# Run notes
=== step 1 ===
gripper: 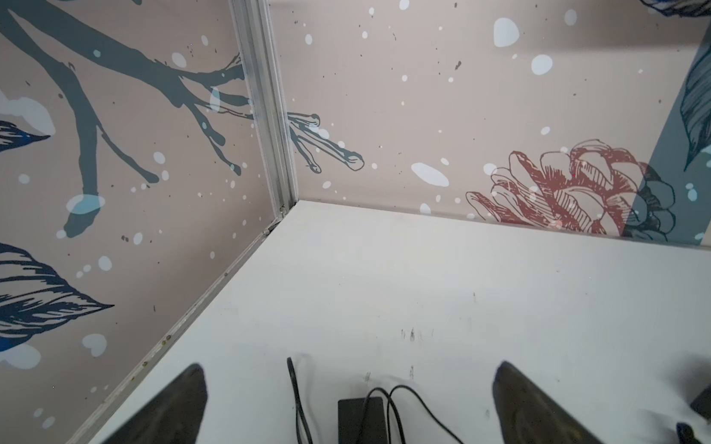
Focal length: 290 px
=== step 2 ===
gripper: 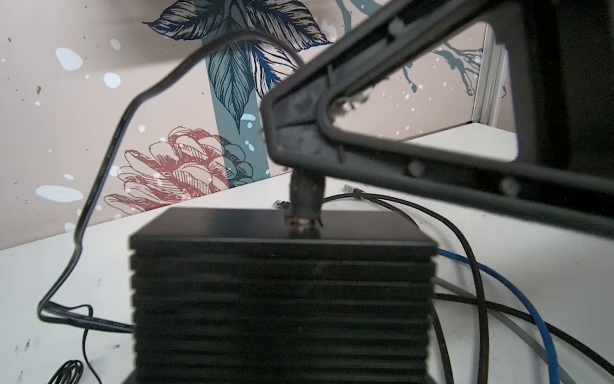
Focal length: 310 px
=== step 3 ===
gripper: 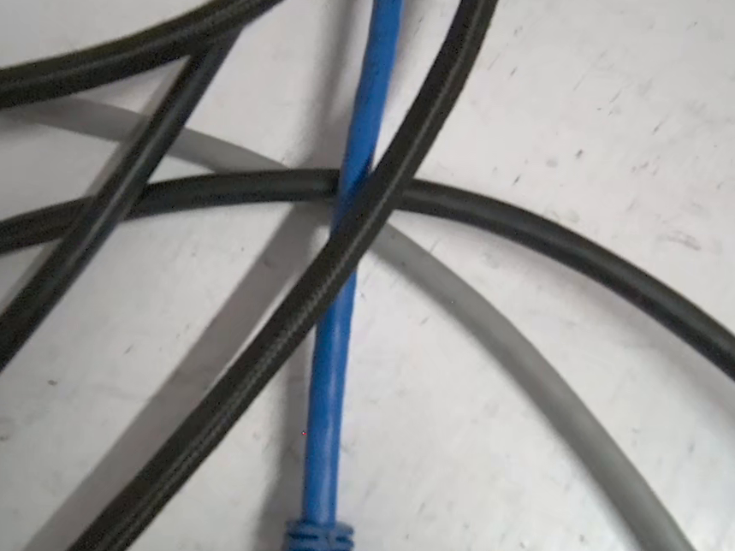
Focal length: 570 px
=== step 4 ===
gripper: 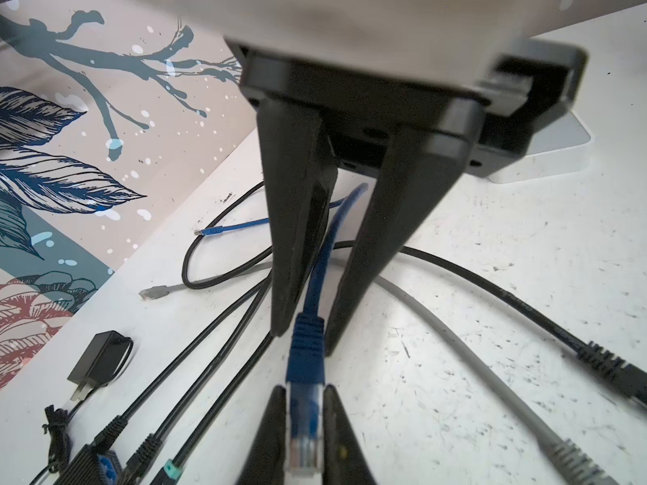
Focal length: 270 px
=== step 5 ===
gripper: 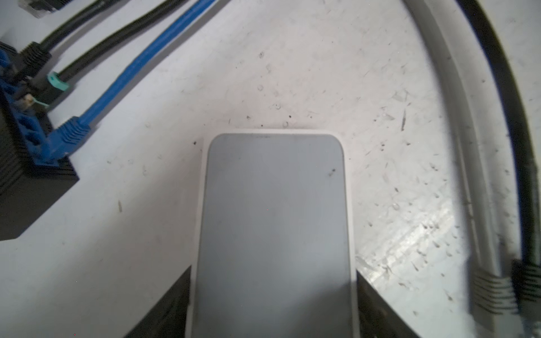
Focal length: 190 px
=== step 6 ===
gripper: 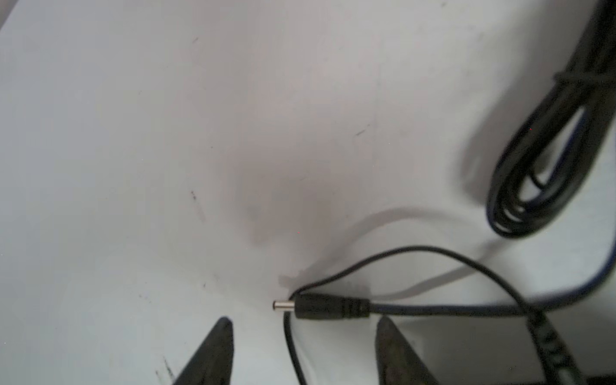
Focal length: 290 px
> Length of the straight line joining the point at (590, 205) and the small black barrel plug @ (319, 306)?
8.5 centimetres.
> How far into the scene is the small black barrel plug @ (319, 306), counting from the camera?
11.2 centimetres.
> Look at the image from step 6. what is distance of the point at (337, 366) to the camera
11.7 centimetres.
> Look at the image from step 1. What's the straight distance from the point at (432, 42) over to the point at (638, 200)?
35.6 centimetres.
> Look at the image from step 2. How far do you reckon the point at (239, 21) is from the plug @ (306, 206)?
54.3 centimetres.
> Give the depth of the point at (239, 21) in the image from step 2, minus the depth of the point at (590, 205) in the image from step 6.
44.5 centimetres.
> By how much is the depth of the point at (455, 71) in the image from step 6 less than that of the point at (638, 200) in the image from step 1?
33.4 centimetres.
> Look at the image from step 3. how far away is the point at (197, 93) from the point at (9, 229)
4.5 centimetres.
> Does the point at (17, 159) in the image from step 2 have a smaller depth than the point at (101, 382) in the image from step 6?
No.
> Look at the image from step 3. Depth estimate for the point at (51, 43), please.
12.5 centimetres.
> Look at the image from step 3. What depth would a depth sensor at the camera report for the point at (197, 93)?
11.7 centimetres.
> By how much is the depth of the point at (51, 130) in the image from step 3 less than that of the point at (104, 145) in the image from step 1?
15.4 centimetres.
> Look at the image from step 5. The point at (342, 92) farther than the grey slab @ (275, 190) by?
2.5 centimetres.
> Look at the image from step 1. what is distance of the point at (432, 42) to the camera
39.4 centimetres.
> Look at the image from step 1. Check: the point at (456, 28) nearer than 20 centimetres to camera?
No.
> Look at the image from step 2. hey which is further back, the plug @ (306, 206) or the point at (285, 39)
The point at (285, 39).
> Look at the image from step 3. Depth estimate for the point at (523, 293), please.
12.1 centimetres.
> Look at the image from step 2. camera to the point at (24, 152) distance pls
44.3 centimetres.
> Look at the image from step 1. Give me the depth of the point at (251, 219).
50.7 centimetres.
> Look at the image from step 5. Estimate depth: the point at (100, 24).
15.3 centimetres.
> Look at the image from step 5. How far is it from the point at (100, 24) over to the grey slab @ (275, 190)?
19.3 centimetres.
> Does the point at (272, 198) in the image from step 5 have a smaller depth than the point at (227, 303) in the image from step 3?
Yes.
